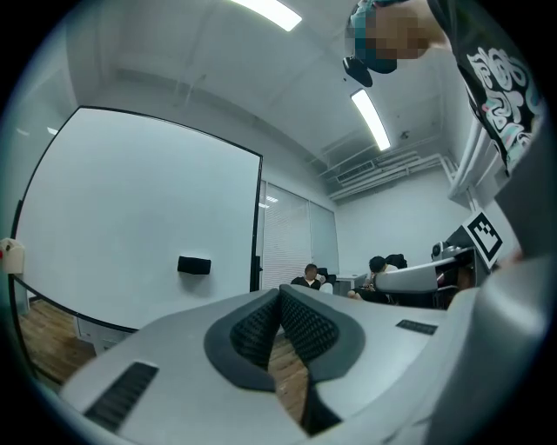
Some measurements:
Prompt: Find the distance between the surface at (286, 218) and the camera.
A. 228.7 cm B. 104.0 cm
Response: A

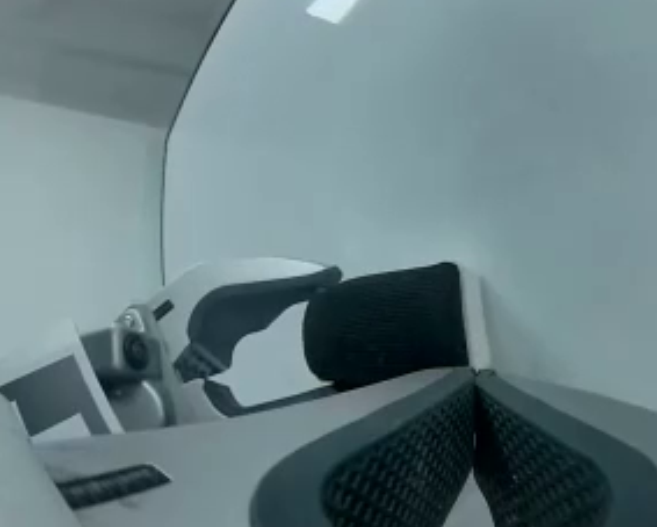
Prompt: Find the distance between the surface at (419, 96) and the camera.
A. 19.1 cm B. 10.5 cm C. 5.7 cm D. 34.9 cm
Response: A

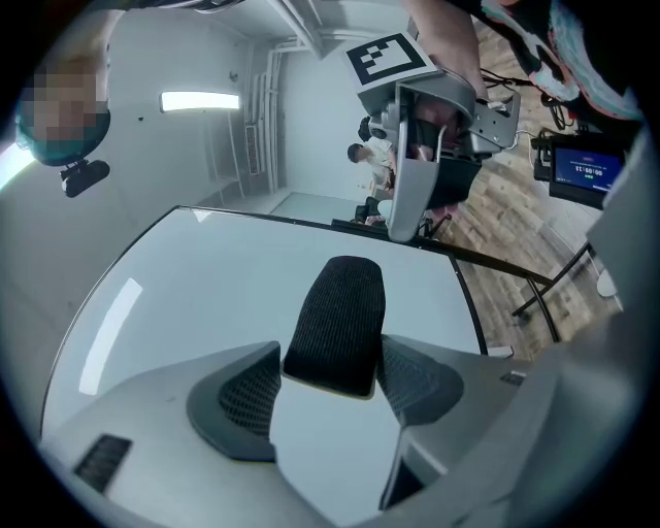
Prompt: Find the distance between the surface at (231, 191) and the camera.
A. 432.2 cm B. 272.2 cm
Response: B

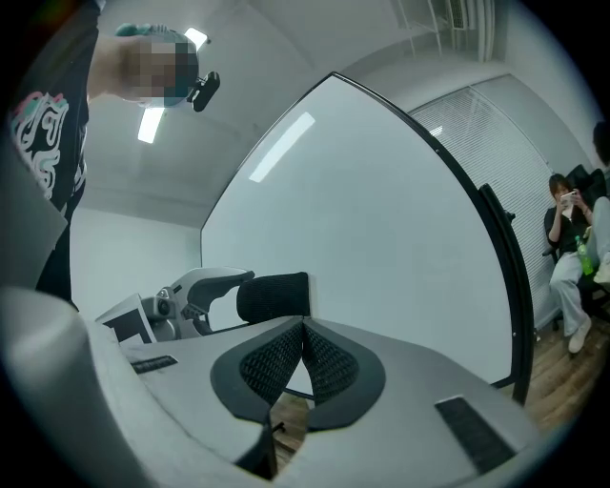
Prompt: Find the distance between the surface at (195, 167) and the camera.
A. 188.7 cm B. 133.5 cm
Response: A

